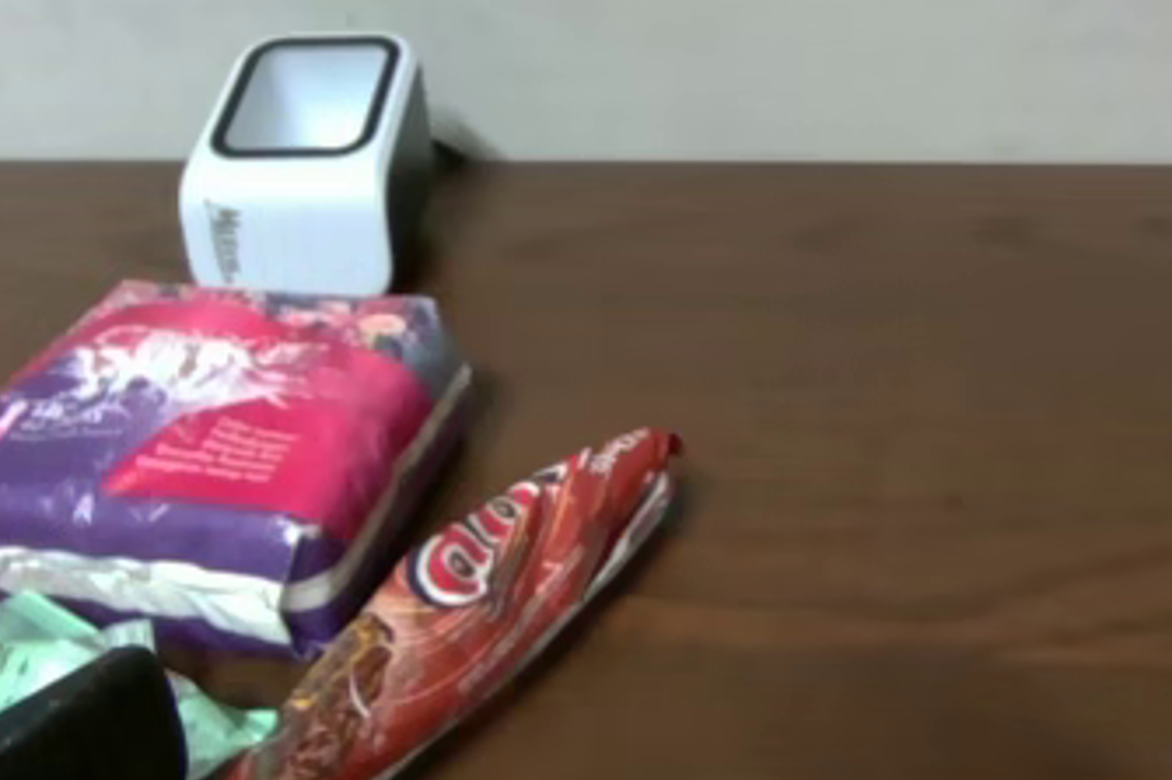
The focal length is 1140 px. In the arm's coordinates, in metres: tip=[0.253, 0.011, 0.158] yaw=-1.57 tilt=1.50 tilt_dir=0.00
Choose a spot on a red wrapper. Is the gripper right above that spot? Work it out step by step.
Red wrapper: pixel (463, 624)
Spot straight below the gripper: below the image
Gap right in the image: about -0.072 m
Gap up in the image: about 0.149 m
Image right, in the arm's axes = (cos(yaw), sin(yaw)) = (cos(-1.57), sin(-1.57)) = (0.001, -1.000)
Image up, in the arm's axes = (-sin(yaw), cos(yaw)) = (1.000, 0.001)
Move = gap right * image right + gap up * image up = -0.072 * (0.001, -1.000) + 0.149 * (1.000, 0.001) = (0.149, 0.072) m
New position = tip + move = (0.253, 0.011) + (0.149, 0.072) = (0.402, 0.083) m
Length of the move = sqrt(0.149^2 + 0.072^2) = 0.165 m
Lined up (within 0.02 m)? 0.165 >= 0.02, so no
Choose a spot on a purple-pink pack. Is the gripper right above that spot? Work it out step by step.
Purple-pink pack: pixel (183, 449)
Spot straight below the gripper: below the image
Gap right in the image: about -0.152 m
Gap up in the image: about 0.185 m
Image right, in the arm's axes = (cos(yaw), sin(yaw)) = (cos(-1.57), sin(-1.57)) = (0.001, -1.000)
Image up, in the arm's axes = (-sin(yaw), cos(yaw)) = (1.000, 0.001)
Move = gap right * image right + gap up * image up = -0.152 * (0.001, -1.000) + 0.185 * (1.000, 0.001) = (0.185, 0.152) m
New position = tip + move = (0.253, 0.011) + (0.185, 0.152) = (0.438, 0.163) m
Length of the move = sqrt(0.185^2 + 0.152^2) = 0.239 m
Lined up (within 0.02 m)? 0.239 >= 0.02, so no
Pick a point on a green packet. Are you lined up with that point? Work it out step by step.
Green packet: pixel (22, 645)
Spot straight below the gripper: below the image
Gap right in the image: about -0.181 m
Gap up in the image: about 0.140 m
Image right, in the arm's axes = (cos(yaw), sin(yaw)) = (cos(-1.57), sin(-1.57)) = (0.001, -1.000)
Image up, in the arm's axes = (-sin(yaw), cos(yaw)) = (1.000, 0.001)
Move = gap right * image right + gap up * image up = -0.181 * (0.001, -1.000) + 0.140 * (1.000, 0.001) = (0.140, 0.181) m
New position = tip + move = (0.253, 0.011) + (0.140, 0.181) = (0.393, 0.192) m
Length of the move = sqrt(0.140^2 + 0.181^2) = 0.229 m
Lined up (within 0.02 m)? 0.229 >= 0.02, so no
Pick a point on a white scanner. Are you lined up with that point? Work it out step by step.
White scanner: pixel (309, 159)
Spot straight below the gripper: below the image
Gap right in the image: about -0.178 m
Gap up in the image: about 0.376 m
Image right, in the arm's axes = (cos(yaw), sin(yaw)) = (cos(-1.57), sin(-1.57)) = (0.001, -1.000)
Image up, in the arm's axes = (-sin(yaw), cos(yaw)) = (1.000, 0.001)
Move = gap right * image right + gap up * image up = -0.178 * (0.001, -1.000) + 0.376 * (1.000, 0.001) = (0.376, 0.178) m
New position = tip + move = (0.253, 0.011) + (0.376, 0.178) = (0.629, 0.189) m
Length of the move = sqrt(0.376^2 + 0.178^2) = 0.416 m
Lined up (within 0.02 m)? 0.416 >= 0.02, so no
